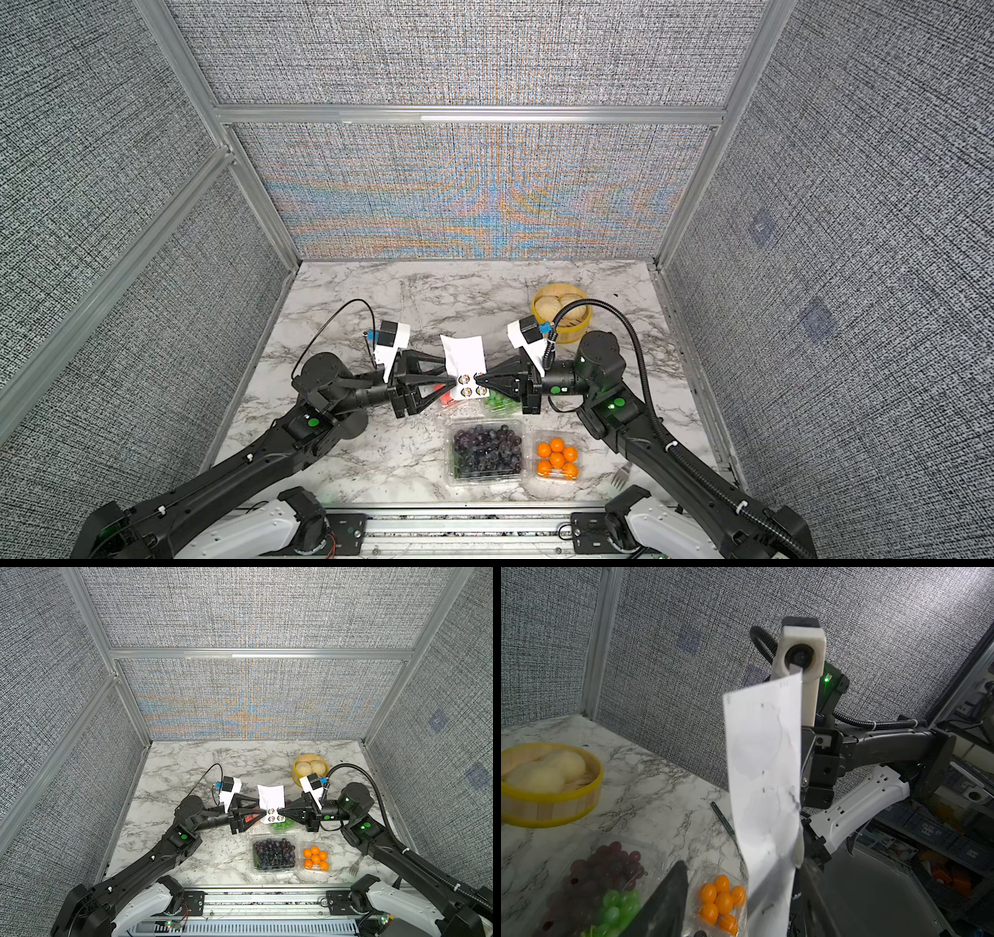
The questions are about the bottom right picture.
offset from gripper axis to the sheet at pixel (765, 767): 1.0 cm to the right; 4.3 cm up
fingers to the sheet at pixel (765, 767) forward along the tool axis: 1.0 cm
